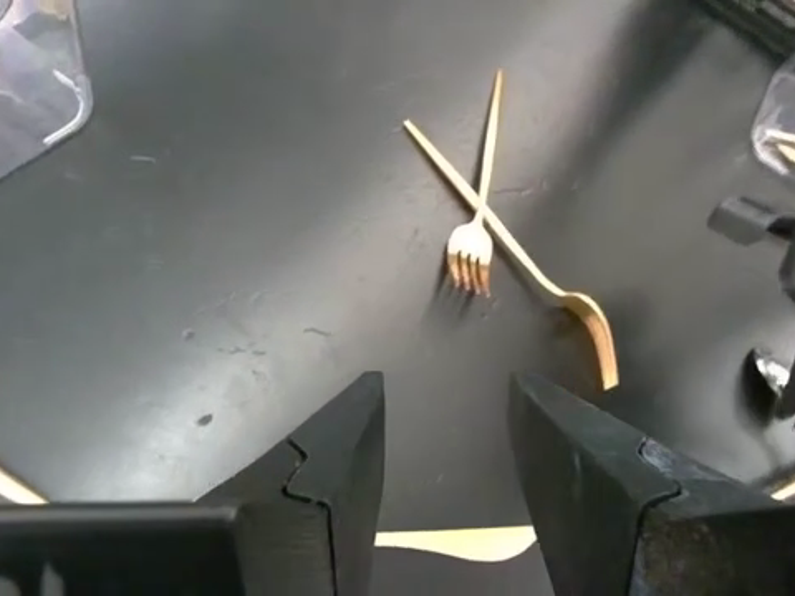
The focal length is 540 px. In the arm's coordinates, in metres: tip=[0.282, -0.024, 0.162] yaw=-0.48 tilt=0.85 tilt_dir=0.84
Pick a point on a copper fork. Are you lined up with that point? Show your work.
Copper fork: at (469, 262)
Where the gripper would land if lowered vertically: (325, 495)
Error right in the image ≈ 0.077 m
Error up in the image ≈ 0.135 m
Image right, in the arm's axes = (cos(yaw), sin(yaw)) = (cos(-0.48), sin(-0.48)) = (0.887, -0.462)
Image up, in the arm's axes = (-sin(yaw), cos(yaw)) = (0.462, 0.887)
Move = error right × image right + error up × image up = 0.077 × (0.887, -0.462) + 0.135 × (0.462, 0.887) = (0.131, 0.084) m
New position = tip + move = (0.282, -0.024) + (0.131, 0.084) = (0.413, 0.060) m
Length of the move = √(0.131² + 0.084²) = 0.156 m
Lined up (within 0.02 m)? 0.156 ≥ 0.02, so no
